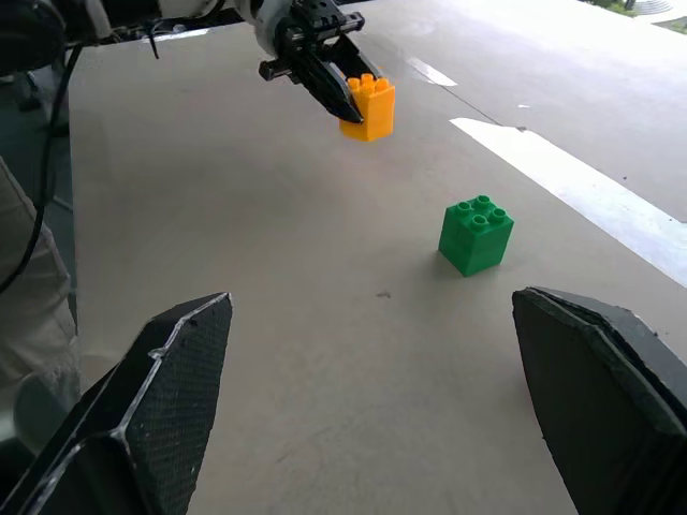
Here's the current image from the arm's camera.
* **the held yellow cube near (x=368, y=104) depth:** 0.326 meters
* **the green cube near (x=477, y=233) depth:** 0.253 meters
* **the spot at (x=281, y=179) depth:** 0.354 meters
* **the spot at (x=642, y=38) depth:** 0.580 meters
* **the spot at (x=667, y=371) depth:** 0.062 meters
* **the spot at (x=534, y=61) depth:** 0.533 meters
